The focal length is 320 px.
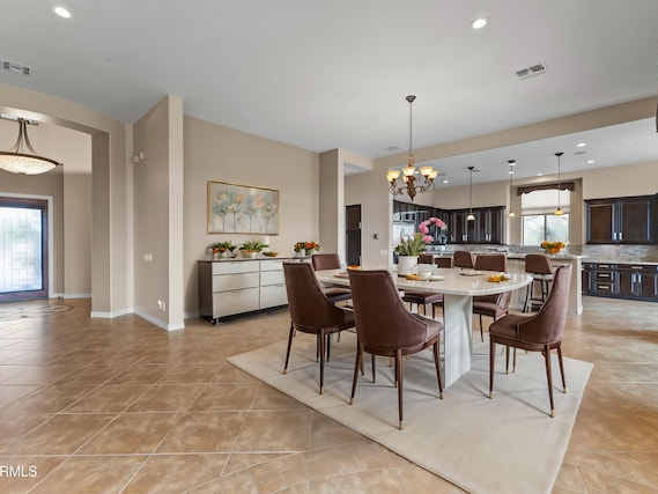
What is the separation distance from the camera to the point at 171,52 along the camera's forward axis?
3000mm

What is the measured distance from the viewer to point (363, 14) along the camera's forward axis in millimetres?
2522

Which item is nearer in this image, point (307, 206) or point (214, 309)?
point (214, 309)

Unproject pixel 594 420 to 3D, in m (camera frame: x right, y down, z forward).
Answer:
(1.65, 1.08, 2.01)

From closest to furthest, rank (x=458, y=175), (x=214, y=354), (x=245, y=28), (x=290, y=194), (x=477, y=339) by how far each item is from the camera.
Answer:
(x=245, y=28), (x=214, y=354), (x=477, y=339), (x=290, y=194), (x=458, y=175)

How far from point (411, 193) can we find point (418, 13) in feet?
6.65

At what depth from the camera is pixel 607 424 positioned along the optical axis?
1.97 metres

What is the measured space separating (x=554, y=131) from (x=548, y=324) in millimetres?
3836

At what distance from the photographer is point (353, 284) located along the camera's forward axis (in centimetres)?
210

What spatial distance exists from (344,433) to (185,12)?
3.23 meters

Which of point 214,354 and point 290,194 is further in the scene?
point 290,194

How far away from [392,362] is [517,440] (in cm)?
127

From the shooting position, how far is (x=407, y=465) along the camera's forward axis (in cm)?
161

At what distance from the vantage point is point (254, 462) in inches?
63.8

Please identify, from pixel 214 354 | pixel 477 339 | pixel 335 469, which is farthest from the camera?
pixel 477 339

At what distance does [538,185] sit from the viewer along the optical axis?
821 cm

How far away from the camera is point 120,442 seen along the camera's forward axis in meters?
1.76

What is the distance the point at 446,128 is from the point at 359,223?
125 inches

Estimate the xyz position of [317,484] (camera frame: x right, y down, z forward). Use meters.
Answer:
(-0.05, 1.09, 1.47)

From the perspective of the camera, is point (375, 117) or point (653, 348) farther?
point (375, 117)

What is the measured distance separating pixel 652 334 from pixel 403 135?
4231mm

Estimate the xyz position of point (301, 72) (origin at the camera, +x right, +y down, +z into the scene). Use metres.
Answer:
(-0.30, -1.87, 3.41)

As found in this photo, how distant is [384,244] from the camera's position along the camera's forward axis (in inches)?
264
